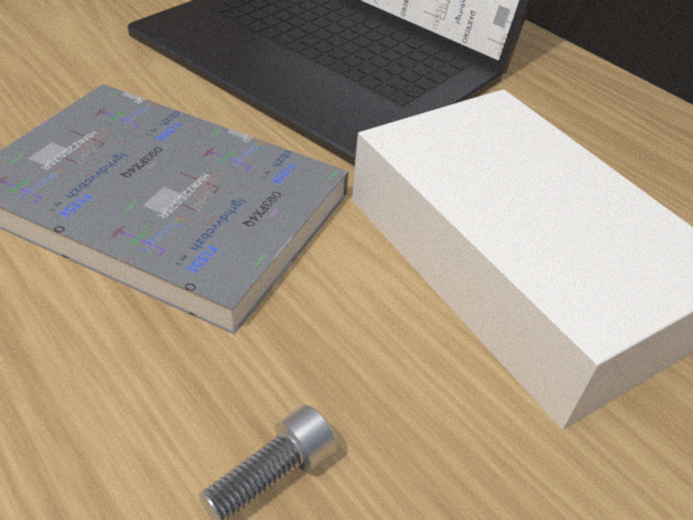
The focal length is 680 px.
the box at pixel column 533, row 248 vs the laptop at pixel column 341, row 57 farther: the laptop
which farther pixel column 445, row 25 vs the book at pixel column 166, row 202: pixel column 445, row 25
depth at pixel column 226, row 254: 446 mm
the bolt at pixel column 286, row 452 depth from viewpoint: 348 mm
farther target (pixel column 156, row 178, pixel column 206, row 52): pixel column 206, row 52
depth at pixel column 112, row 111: 555 mm
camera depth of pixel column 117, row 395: 393 mm
